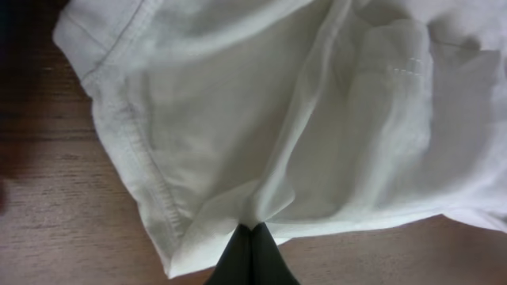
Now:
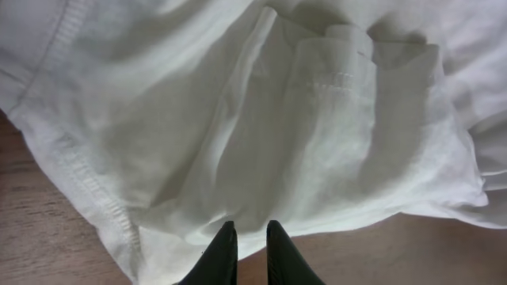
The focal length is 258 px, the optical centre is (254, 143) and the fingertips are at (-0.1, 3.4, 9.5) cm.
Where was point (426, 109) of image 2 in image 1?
[491, 107]
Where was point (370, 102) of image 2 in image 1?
[429, 95]
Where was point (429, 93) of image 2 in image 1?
[493, 91]
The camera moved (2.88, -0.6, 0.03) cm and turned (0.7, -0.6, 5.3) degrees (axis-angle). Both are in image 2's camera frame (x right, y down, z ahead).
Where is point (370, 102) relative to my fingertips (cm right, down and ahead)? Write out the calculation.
Match in image 1: (429, 95)
Lens distortion: small
Without the rotation = (429, 95) rotated by (-0.7, 0.6, -5.3) degrees = (427, 82)
Disparity in x = 427 - 370 = 57 px
Pixels from centre = 427 - 254 = 173 px
Depth = (focal length × move right - pixels from centre × move ahead) / disparity = (258 × 2.88 - 173 × 0.03) / 57 = (743.04 - 5.19) / 57 = 737.85 / 57 = 12.9 cm
Right of the camera = (x - centre x) × depth / focal length = (370 - 254) × 12.9 / 258 = 5.8 cm
Down from the camera = (y - centre y) × depth / focal length = (102 - 143) × 12.9 / 258 = -2.0 cm
From the fingertips = (right, down, depth) - fingertips = (5.8, -2.0, 12.9) - (-0.1, 3.4, 9.5) = (5.9, -5.4, 3.4) cm
Would the fingertips close on that exact spot? no
